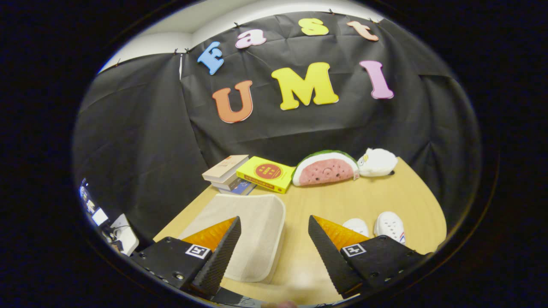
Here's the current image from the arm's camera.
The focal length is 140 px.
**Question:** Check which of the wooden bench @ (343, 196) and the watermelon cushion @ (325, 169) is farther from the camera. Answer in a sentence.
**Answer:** The watermelon cushion is deeper.

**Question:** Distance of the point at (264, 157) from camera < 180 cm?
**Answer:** yes

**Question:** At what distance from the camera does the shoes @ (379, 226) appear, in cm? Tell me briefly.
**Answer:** Around 25.2 cm.

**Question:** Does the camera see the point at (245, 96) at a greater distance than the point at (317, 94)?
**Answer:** yes

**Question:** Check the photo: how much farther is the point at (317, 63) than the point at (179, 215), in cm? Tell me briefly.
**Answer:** Looks like 12.8 cm.

